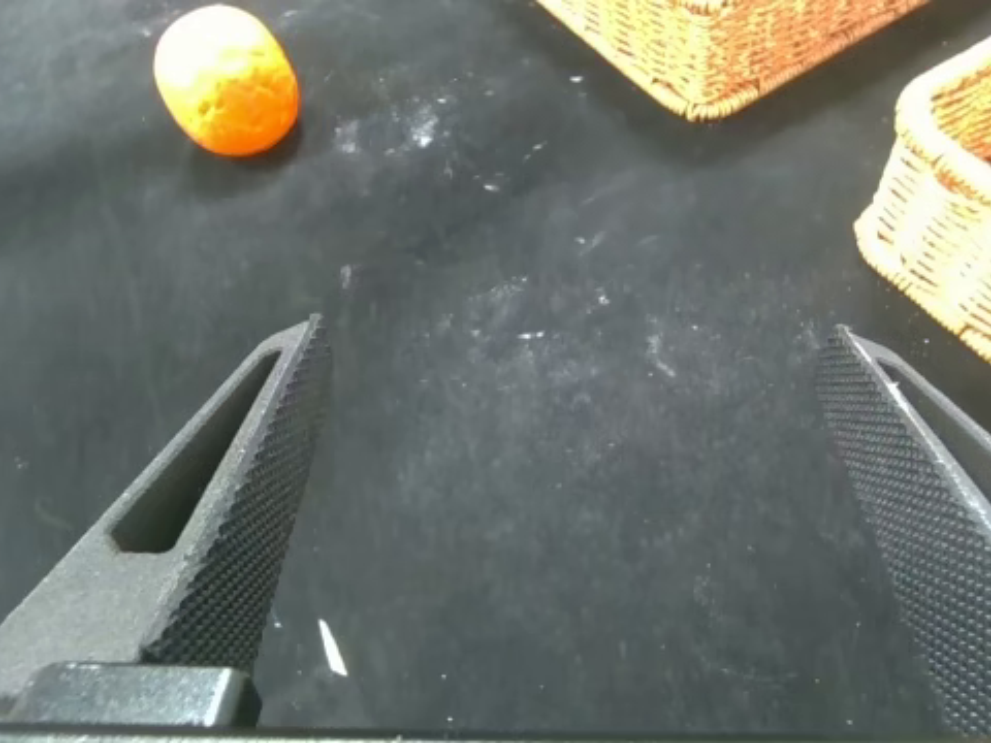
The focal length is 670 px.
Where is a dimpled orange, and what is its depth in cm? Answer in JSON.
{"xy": [224, 71], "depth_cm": 35.0}
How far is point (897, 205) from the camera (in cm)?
26.5
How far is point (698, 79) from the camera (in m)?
0.329
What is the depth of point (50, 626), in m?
0.072
